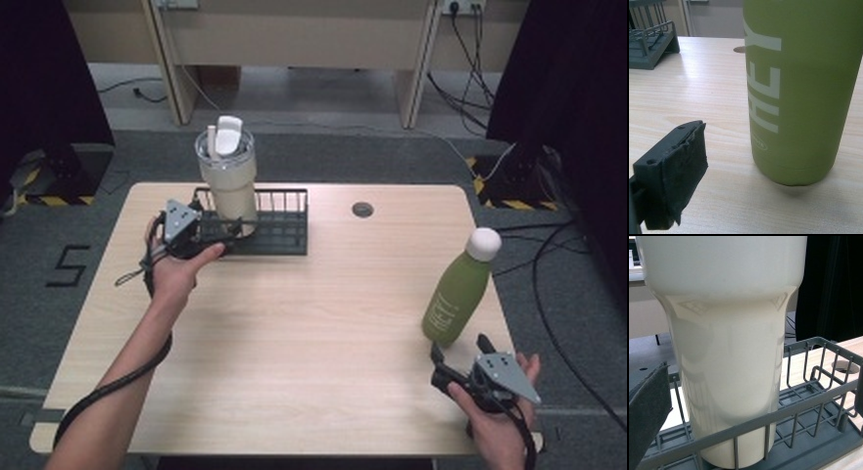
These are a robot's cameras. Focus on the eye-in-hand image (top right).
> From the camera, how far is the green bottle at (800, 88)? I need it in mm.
~110 millimeters
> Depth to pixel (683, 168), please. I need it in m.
~0.08 meters
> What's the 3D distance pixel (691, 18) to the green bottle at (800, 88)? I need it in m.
~1.82 meters
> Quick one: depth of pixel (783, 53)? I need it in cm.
~10 centimeters
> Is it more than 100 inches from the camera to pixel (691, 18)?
Nope
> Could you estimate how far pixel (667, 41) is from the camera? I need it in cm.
~41 centimeters
